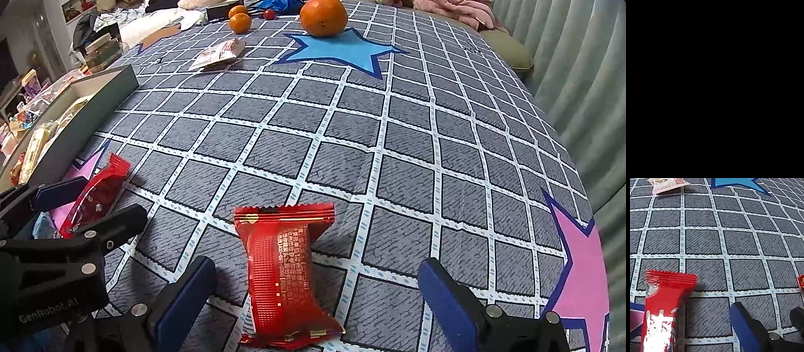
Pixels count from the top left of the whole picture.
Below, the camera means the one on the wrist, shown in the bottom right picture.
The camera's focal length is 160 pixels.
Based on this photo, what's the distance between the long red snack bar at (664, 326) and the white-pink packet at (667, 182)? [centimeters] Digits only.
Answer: 19.7
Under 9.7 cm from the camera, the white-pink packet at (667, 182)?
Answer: no
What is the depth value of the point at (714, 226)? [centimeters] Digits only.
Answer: 17.6
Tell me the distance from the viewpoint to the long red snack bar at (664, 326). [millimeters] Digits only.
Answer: 87
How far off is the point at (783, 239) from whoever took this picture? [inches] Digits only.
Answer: 7.5
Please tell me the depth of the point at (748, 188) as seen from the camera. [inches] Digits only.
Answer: 10.2
